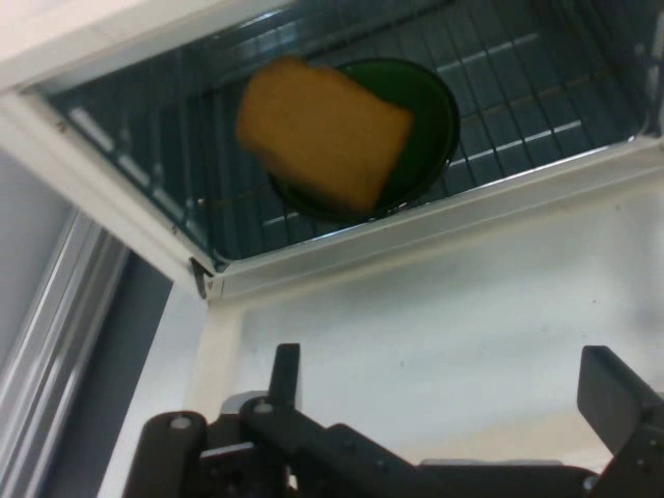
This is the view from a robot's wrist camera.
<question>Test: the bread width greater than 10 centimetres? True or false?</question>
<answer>True</answer>
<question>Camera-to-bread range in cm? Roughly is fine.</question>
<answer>Around 50 centimetres.</answer>
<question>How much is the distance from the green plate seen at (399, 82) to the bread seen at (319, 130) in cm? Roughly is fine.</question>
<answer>My estimate is 8 centimetres.</answer>
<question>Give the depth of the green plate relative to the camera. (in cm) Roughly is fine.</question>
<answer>Approximately 52 centimetres.</answer>
